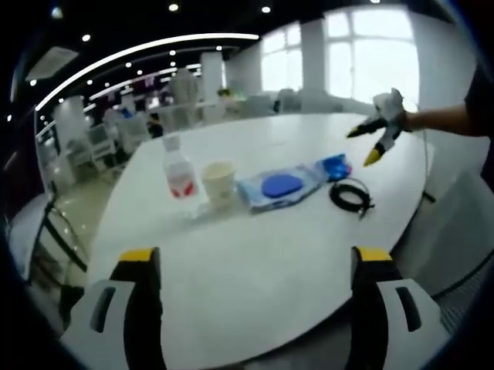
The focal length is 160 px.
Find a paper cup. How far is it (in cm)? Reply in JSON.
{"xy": [218, 173], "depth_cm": 31.7}
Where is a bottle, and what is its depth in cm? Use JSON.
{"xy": [179, 169], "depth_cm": 26.7}
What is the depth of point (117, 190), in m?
0.423
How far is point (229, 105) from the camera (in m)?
3.048
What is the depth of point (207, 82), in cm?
461.9
